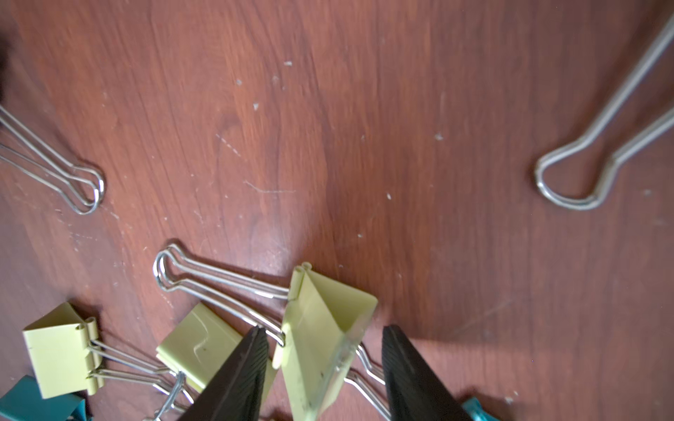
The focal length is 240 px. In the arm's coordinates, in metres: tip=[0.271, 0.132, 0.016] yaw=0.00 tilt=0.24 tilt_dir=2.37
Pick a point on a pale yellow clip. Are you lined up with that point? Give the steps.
Pale yellow clip: at (328, 306)
Spot straight below the gripper: (328, 341)
Offset right in the picture ≈ 0.001 m
Offset up in the picture ≈ 0.023 m
Picture right, in the arm's axes = (cos(yaw), sin(yaw)) = (cos(0.00), sin(0.00)) = (1.000, 0.000)
Picture up, in the arm's axes = (-sin(yaw), cos(yaw)) = (0.000, 1.000)
Move = offset right · picture right + offset up · picture up = 0.001 · (1.000, 0.000) + 0.023 · (0.000, 1.000) = (0.001, 0.023) m
New position = tip + move = (0.271, 0.132) + (0.001, 0.023) = (0.272, 0.155) m
Distance to move = √(0.001² + 0.023²) = 0.023 m
Lined up (within 0.02 m)? 0.023 ≥ 0.02, so no
